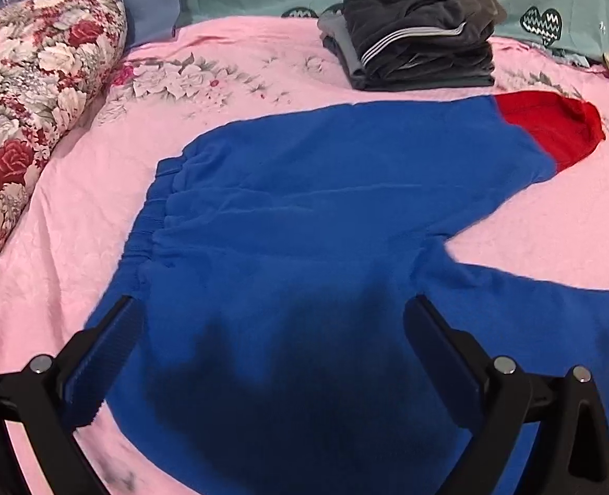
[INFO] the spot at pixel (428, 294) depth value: 0.205 m
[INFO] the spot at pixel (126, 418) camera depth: 0.157 m
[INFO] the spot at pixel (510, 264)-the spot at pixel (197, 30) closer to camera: the spot at pixel (510, 264)
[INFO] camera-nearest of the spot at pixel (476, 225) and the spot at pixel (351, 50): the spot at pixel (476, 225)
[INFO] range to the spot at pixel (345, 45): 0.373 m
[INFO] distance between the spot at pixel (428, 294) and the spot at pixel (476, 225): 0.094 m
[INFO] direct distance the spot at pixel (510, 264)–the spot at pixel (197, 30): 0.603 m
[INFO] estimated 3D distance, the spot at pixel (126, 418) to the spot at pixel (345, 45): 0.469 m
